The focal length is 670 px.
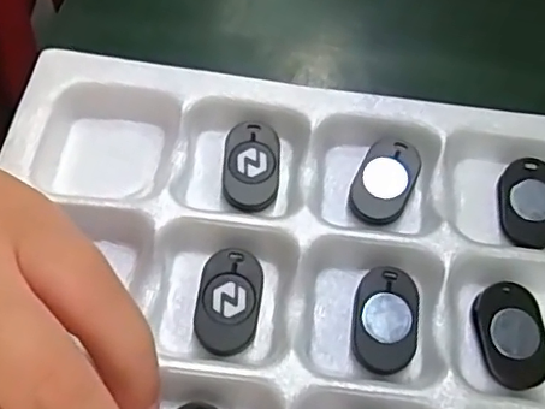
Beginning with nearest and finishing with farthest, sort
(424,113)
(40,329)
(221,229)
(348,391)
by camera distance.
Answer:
(40,329) → (348,391) → (221,229) → (424,113)

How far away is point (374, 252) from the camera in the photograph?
0.201 m

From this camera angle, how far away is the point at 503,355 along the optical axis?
0.614ft

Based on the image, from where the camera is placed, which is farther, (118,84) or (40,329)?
(118,84)

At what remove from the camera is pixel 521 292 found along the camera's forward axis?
0.634 feet

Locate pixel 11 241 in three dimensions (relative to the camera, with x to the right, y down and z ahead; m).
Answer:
(-0.059, 0.008, 0.153)

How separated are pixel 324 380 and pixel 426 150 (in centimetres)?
8.3

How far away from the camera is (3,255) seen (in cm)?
15.0

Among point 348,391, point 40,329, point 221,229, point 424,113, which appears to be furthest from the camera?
point 424,113

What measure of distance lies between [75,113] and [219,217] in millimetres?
65

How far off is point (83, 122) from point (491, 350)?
0.146 meters

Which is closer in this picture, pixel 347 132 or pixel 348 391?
pixel 348 391

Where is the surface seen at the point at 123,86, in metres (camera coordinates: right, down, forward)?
(-0.049, -0.039, 0.222)

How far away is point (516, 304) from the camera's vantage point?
193 millimetres

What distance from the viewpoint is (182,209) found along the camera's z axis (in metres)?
0.200

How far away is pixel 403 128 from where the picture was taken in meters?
0.220

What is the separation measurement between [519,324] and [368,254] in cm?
4.6

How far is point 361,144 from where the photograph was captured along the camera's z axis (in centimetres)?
22.6

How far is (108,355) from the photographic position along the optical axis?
15.0cm

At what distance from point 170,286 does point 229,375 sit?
34mm

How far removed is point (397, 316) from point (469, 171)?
6.4cm

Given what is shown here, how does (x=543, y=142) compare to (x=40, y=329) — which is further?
(x=543, y=142)

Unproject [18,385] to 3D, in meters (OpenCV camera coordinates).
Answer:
(-0.049, 0.035, 0.131)
